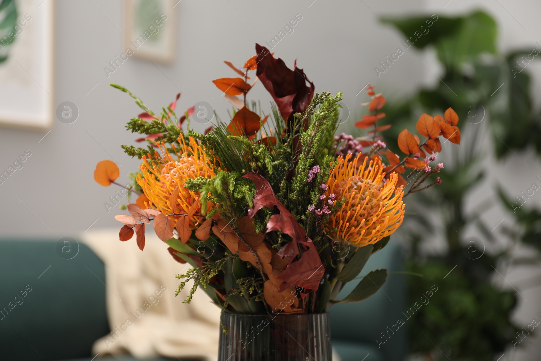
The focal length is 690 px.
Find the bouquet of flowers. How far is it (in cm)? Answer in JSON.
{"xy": [275, 190], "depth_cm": 84.2}
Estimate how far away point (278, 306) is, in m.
0.820
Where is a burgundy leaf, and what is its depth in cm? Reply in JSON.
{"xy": [283, 83], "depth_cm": 86.2}
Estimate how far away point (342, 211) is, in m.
0.811
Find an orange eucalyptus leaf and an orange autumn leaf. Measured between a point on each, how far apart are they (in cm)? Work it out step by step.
Orange eucalyptus leaf: at (232, 85), depth ≈ 87.0 cm
Orange autumn leaf: at (281, 298), depth ≈ 81.1 cm
Gap in the image plane ≈ 26.4 cm
Depth gap = 87.0 - 81.1 = 5.9 cm
Distance = √(gap in the image plane² + depth gap²) = √(26.4² + 5.9²) = 27.1 cm
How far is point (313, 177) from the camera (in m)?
0.806
